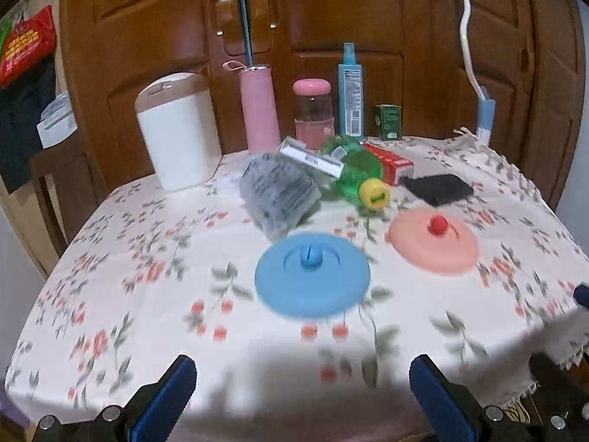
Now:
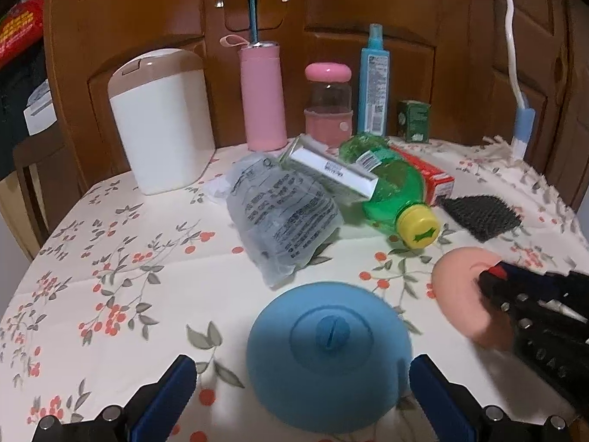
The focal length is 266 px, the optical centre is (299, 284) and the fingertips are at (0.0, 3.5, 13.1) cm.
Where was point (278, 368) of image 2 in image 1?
[276, 279]
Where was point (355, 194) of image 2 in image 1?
[327, 175]
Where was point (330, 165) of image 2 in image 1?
[309, 157]
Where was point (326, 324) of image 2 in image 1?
[305, 249]
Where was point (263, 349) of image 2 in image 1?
[266, 270]
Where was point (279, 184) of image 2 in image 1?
[274, 170]
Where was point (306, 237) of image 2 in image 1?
[294, 203]
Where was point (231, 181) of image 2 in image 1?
[241, 171]
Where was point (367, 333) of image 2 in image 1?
[335, 256]
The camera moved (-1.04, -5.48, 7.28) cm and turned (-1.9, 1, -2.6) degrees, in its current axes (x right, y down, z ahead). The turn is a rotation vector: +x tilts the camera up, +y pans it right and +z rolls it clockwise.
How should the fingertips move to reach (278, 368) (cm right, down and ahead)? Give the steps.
Match in image 1: (276, 279)
Lens distortion: small
With the camera's turn undone = (276, 279) rotated by (1.9, -1, 2.6) degrees = (272, 269)
Shift in y = 269 − 368 = -99 px
Pixels from centre = 269 − 284 = -15 px
Depth = (focal length × move down − pixels from centre × move ahead) ÷ shift = (266 × (-5.48) − (-15) × 7.28) ÷ (-99) = (-1457.68 − (-109.2)) ÷ (-99) = -1348.48 ÷ (-99) = 13.6 cm
Right of the camera ≈ -1.1 cm
Down from the camera ≈ 4.5 cm
From the fingertips = (right, down, depth) − fingertips = (-1.1, 4.5, 13.6) − (0.0, 3.5, 13.1) = (-1.1, 1.0, 0.5) cm
Would closing now pinch that exact spot? maybe
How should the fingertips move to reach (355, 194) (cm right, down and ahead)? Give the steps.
Match in image 1: (327, 175)
Lens distortion: too large to triangulate
Depth by eye ≈ 18.0 cm
Right of the camera ≈ 4.0 cm
Down from the camera ≈ -6.5 cm
From the fingertips = (right, down, depth) − fingertips = (4.0, -6.5, 18.0) − (0.0, 3.5, 13.1) = (4.0, -10.0, 4.9) cm
Would closing now pinch that exact spot? no
